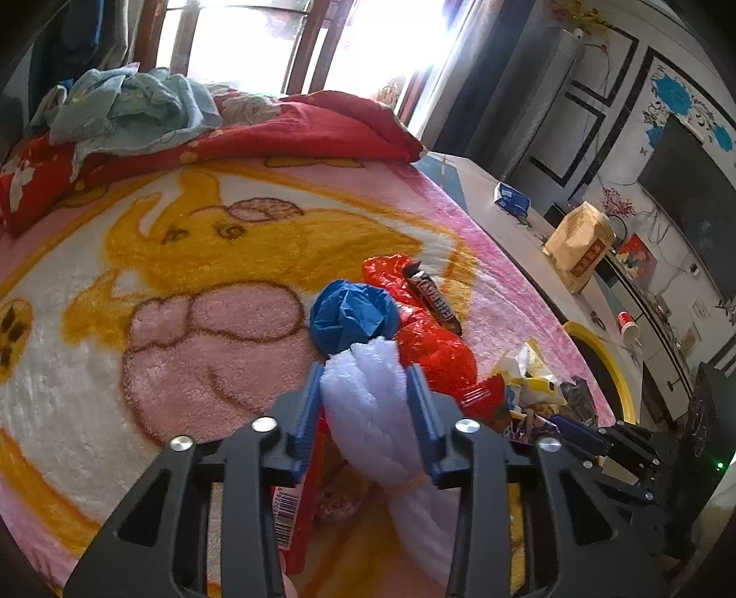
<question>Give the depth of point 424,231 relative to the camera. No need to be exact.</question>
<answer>0.34 m from the camera.</answer>
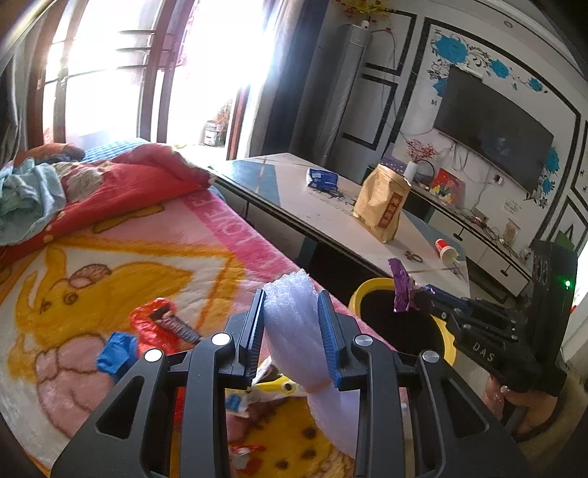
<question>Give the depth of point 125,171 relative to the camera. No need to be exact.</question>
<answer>0.39 m from the camera.</answer>
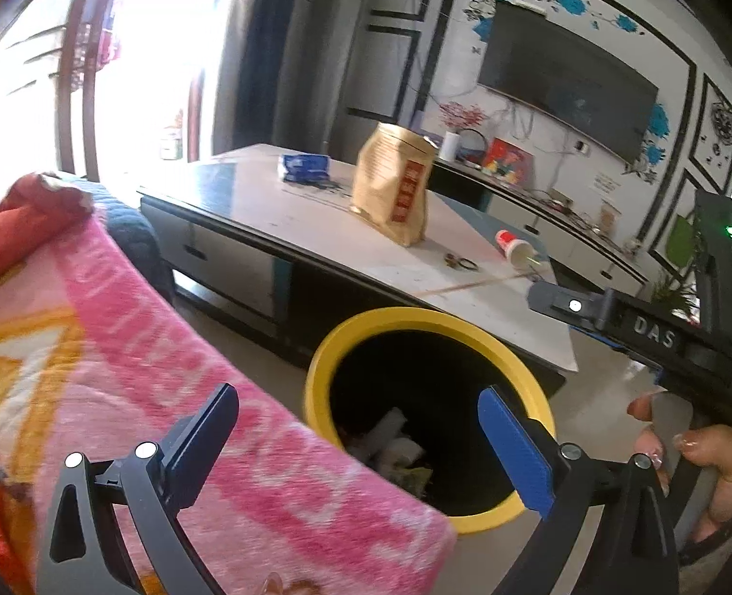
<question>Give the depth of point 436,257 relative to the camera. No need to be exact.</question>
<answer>0.67 m from the camera.</answer>
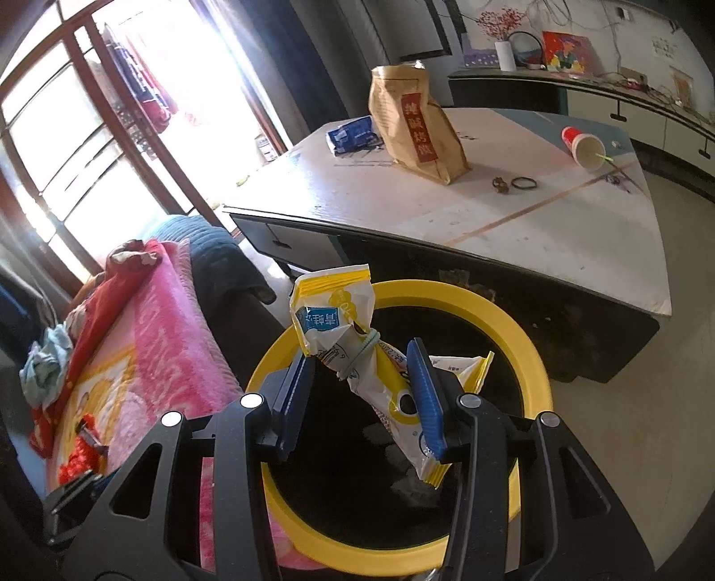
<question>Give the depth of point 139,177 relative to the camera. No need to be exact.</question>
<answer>1.14 m from the camera.</answer>
